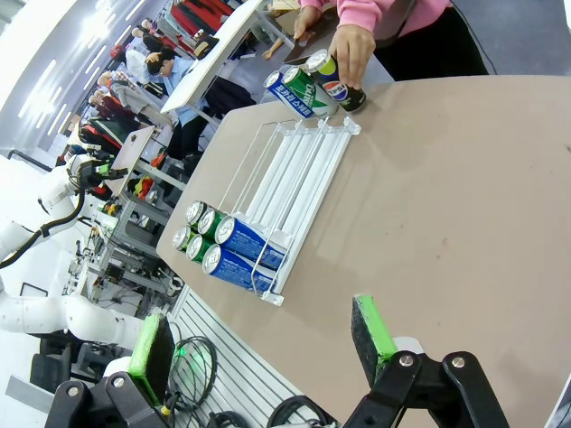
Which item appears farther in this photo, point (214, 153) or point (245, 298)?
point (214, 153)

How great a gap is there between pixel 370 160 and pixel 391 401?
1.749ft

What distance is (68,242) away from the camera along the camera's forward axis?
8.089ft

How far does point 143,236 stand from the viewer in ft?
9.697

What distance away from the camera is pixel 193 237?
0.607 metres

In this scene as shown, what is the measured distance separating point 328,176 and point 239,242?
0.216 metres

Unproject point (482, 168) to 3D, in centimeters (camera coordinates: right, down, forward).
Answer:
(28.1, -6.7, 41.1)

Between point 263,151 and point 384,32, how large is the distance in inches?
18.85

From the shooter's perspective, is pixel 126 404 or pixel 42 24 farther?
pixel 42 24

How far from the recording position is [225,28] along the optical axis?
2.154m

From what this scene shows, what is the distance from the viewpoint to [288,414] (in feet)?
1.989

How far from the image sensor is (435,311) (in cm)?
37.6

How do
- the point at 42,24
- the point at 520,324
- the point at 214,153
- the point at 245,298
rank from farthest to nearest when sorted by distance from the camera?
the point at 42,24, the point at 214,153, the point at 245,298, the point at 520,324

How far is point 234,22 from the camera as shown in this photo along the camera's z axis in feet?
6.772

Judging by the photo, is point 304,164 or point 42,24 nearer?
point 304,164

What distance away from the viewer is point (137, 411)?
75 millimetres

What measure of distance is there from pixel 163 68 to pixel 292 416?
3025 mm

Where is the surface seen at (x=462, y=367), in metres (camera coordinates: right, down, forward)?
(0.057, 0.049, 0.087)

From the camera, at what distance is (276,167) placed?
30.45 inches

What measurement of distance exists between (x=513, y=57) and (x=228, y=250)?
184.0 cm

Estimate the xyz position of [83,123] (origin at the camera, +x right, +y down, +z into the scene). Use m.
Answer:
(-2.661, -1.217, 3.660)

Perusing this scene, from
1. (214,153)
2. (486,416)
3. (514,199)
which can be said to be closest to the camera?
(486,416)

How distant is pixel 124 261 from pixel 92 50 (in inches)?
131.32
